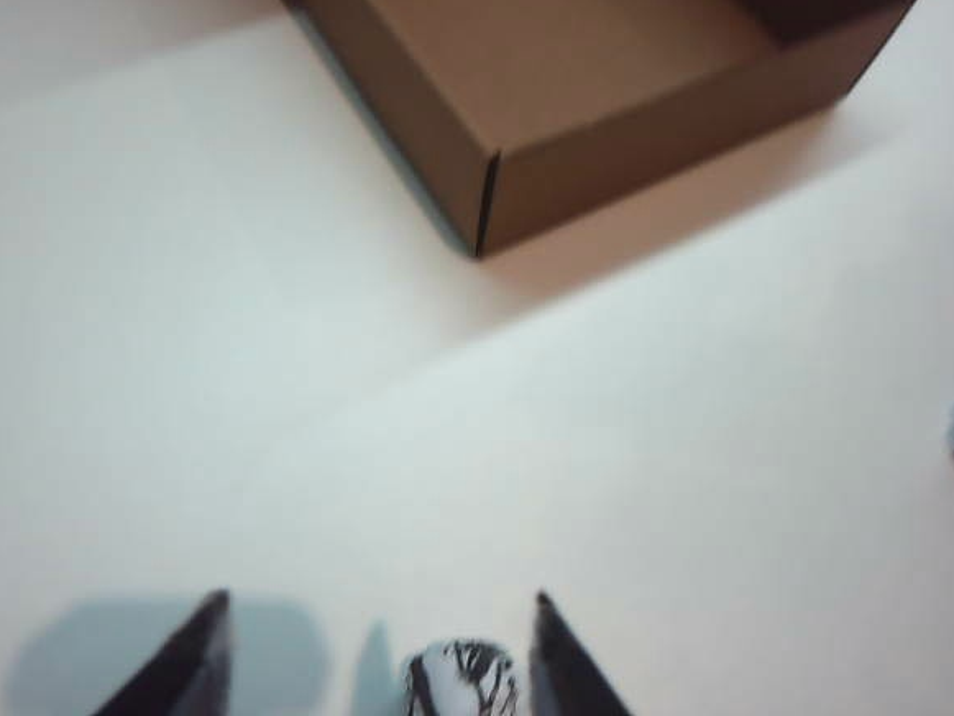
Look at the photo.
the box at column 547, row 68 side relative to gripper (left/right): Right.
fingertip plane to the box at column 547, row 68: 30.5 centimeters.
